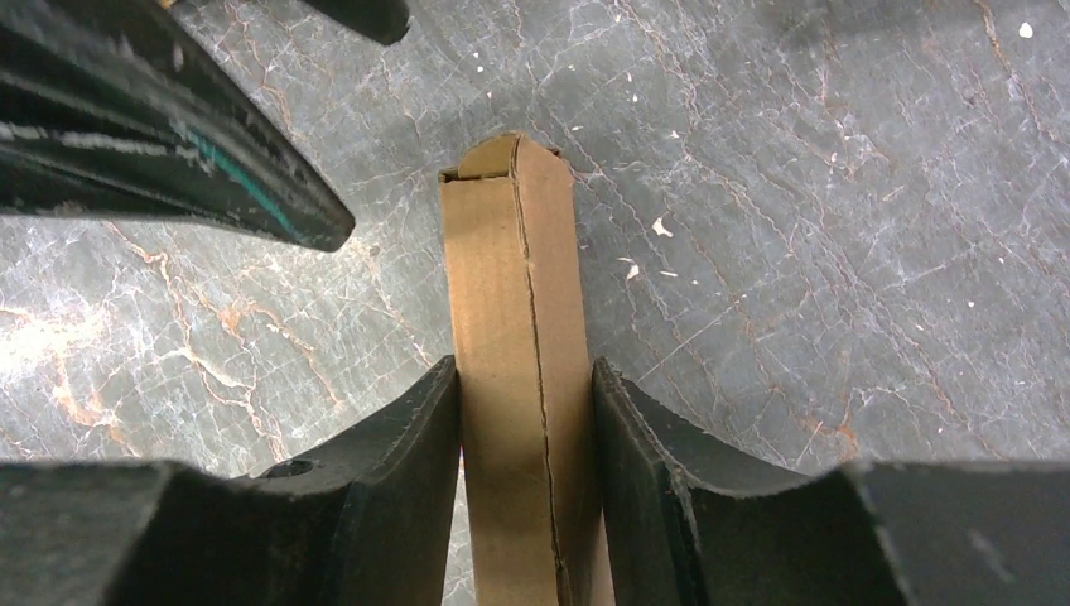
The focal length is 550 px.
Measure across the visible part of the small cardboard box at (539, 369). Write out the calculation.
Real span ≈ 3.2 cm
Edges: (460, 377), (590, 365)
Span in the image = √((590 - 460)² + (377 - 365)²) = 131 px
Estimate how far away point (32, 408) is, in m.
0.267
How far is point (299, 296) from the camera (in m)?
0.266
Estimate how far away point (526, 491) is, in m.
0.123
